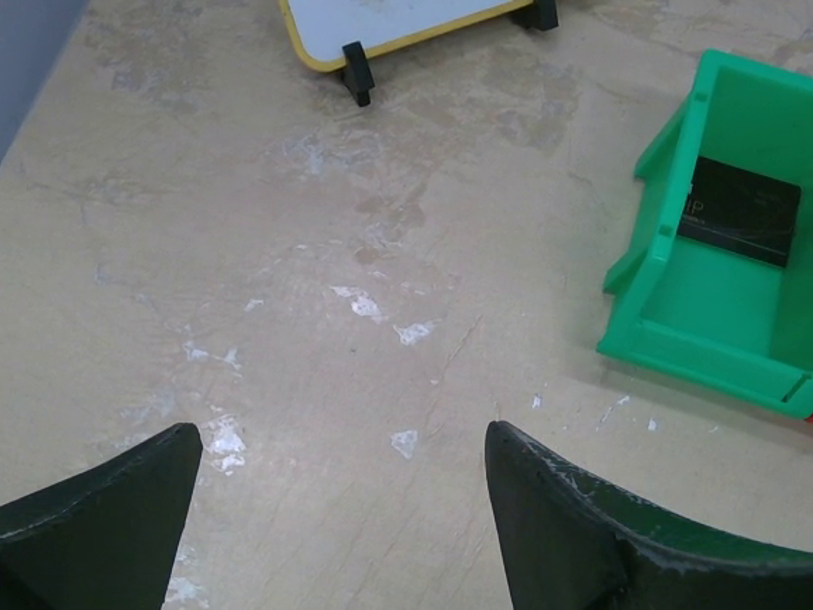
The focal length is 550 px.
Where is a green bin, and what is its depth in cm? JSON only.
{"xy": [709, 316], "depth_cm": 35.0}
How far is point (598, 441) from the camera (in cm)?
33.2
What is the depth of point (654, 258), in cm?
27.5
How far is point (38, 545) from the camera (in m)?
0.074
